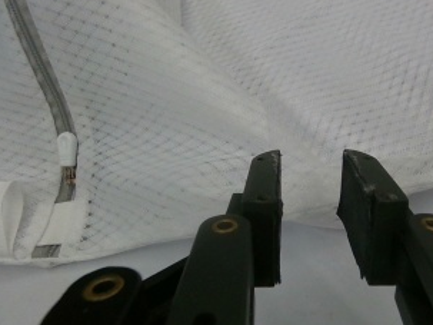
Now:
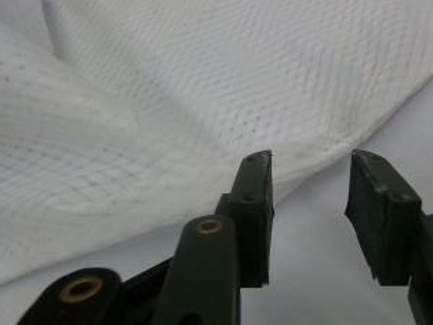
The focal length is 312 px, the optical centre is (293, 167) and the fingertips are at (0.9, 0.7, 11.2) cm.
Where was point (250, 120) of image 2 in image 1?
[355, 132]
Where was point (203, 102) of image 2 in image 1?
[307, 107]
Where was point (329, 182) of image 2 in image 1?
out of view
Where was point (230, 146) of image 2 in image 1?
[335, 154]
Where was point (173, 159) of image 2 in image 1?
[293, 158]
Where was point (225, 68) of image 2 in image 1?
[327, 76]
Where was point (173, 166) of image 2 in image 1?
[292, 164]
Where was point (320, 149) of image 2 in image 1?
out of view
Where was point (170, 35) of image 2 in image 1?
[271, 37]
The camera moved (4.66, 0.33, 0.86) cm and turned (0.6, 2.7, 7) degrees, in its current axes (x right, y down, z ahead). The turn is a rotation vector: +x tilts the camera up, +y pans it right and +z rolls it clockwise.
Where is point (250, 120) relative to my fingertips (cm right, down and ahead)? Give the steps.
Match in image 1: (355, 132)
Lens distortion: small
Without the rotation = (355, 132) rotated by (-0.6, -2.7, -7) degrees = (335, 129)
Parallax in x = 335 - 250 = 85 px
Pixels from centre = 335 - 293 = 42 px
Depth = (focal length * move right - pixels from centre * move ahead) / parallax = (312 * 4.66 - 42 * 0.86) / 85 = (1453.92 - 36.12) / 85 = 1417.8 / 85 = 16.7 cm
Right of the camera = (x - centre x) * depth / focal length = (250 - 293) * 16.7 / 312 = -2.3 cm
Down from the camera = (y - centre y) * depth / focal length = (120 - 167) * 16.7 / 312 = -2.5 cm
Offset = (right, down, depth) - fingertips = (-2.3, -2.5, 16.7) - (0.9, 0.7, 11.2) = (-3.2, -3.2, 5.5) cm
Between the fingers? no
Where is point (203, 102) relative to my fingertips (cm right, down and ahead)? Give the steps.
Match in image 1: (307, 107)
Lens distortion: small
Without the rotation = (307, 107) rotated by (-0.6, -2.7, -7) degrees = (285, 110)
Parallax in x = 285 - 203 = 82 px
Pixels from centre = 285 - 293 = -8 px
Depth = (focal length * move right - pixels from centre * move ahead) / parallax = (312 * 4.66 - (-8) * 0.86) / 82 = (1453.92 - (-6.88)) / 82 = 1460.8 / 82 = 17.8 cm
Right of the camera = (x - centre x) * depth / focal length = (203 - 293) * 17.8 / 312 = -5.1 cm
Down from the camera = (y - centre y) * depth / focal length = (102 - 167) * 17.8 / 312 = -3.7 cm
Offset = (right, down, depth) - fingertips = (-5.1, -3.7, 17.8) - (0.9, 0.7, 11.2) = (-6.0, -4.4, 6.6) cm
Between the fingers? no
